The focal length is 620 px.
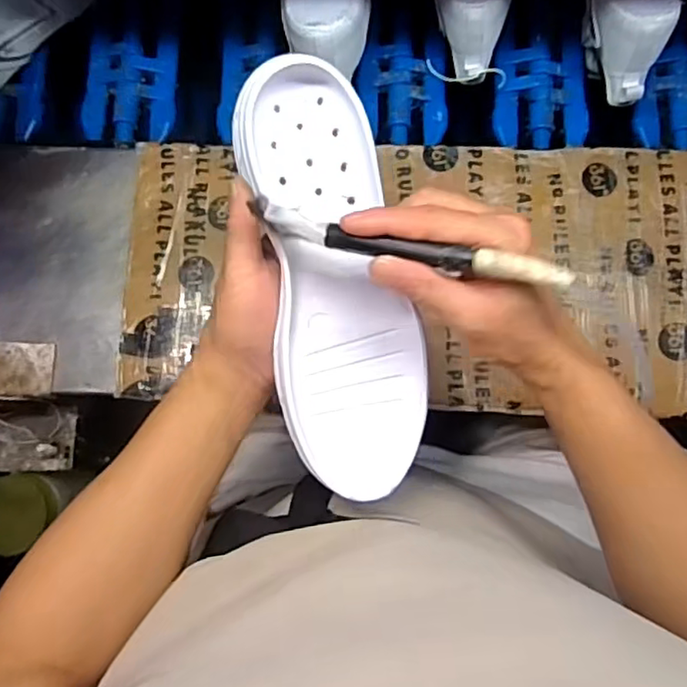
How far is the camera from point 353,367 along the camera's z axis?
1.322 ft

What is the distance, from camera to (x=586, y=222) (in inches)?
22.24

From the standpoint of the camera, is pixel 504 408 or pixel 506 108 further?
pixel 506 108

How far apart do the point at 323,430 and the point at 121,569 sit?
147 mm

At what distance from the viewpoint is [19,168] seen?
0.587m

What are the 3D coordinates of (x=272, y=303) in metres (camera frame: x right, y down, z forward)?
(-0.046, -0.026, 0.402)

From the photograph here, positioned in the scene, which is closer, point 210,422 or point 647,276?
point 210,422

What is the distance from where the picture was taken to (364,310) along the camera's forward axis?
405 mm

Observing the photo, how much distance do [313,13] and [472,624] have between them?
483 mm

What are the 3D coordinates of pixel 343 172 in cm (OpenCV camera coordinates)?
(0.0, -11.2, 40.4)

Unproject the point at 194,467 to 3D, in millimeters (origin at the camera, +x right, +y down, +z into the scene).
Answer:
(-96, 80, 398)

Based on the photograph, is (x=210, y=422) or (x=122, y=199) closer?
(x=210, y=422)

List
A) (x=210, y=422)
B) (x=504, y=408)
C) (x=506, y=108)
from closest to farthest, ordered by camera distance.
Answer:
(x=210, y=422) → (x=504, y=408) → (x=506, y=108)

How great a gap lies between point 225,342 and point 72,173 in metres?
0.315

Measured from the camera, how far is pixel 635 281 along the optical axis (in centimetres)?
55.9

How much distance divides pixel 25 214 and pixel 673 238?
0.602m

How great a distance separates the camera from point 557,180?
22.68 inches

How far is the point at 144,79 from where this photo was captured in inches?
25.47

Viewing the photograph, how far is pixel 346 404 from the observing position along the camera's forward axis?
15.77 inches

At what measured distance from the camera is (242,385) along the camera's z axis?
40.3 cm

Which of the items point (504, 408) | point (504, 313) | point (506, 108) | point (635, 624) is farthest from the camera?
point (506, 108)

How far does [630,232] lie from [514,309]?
29.7 cm

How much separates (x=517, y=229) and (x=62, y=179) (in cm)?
45.8
